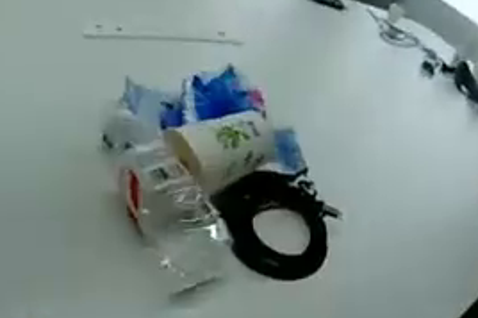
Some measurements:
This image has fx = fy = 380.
Q1. Would the paper cup make it through a 2 centimetres-wide passage?
A1. No.

Q2. please estimate depth for the paper cup
Answer in centimetres.
A2. 31.0 centimetres.

